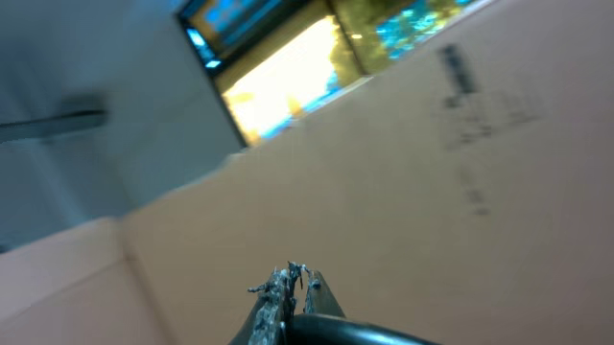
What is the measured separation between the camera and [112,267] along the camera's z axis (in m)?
0.89

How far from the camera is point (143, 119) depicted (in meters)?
3.14

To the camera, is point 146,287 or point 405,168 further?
point 146,287

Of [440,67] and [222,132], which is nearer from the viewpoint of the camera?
[440,67]

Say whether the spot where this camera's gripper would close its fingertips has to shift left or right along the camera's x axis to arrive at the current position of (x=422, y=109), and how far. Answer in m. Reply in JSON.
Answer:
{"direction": "right", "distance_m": 0.167}

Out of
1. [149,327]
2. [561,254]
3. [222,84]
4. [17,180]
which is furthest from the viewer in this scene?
[17,180]

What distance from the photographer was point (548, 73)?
364 millimetres

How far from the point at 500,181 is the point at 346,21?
2381mm

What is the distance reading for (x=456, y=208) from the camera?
0.44 meters

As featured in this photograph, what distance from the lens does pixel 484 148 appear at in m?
0.41

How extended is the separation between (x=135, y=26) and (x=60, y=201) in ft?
6.53

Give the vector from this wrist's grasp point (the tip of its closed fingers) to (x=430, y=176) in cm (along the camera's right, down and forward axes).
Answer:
(18.3, -2.7, 35.6)

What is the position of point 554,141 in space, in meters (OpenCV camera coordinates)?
(0.304, -0.036, 0.374)

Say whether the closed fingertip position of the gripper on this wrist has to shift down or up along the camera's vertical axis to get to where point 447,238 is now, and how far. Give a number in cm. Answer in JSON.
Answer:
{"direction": "down", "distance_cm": 6.4}

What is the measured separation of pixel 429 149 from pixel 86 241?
939 millimetres

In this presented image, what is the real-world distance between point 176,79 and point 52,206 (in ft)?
6.26

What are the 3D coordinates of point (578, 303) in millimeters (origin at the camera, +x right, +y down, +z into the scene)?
(355, 171, 399)

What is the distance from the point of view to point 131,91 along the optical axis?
10.160 feet

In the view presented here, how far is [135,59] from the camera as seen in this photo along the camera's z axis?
299.3 cm

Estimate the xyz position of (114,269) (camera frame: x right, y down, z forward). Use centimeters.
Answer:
(-54.8, 28.5, 89.0)

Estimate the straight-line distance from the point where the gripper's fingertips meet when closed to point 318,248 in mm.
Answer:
491

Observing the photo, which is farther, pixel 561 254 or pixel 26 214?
pixel 26 214

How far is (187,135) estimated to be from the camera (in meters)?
3.06

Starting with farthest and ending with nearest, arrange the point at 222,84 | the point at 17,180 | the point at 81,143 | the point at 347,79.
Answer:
the point at 81,143, the point at 17,180, the point at 222,84, the point at 347,79

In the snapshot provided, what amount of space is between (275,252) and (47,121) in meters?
3.69

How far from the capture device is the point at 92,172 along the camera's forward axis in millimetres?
3522

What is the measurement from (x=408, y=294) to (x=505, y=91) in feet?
1.10
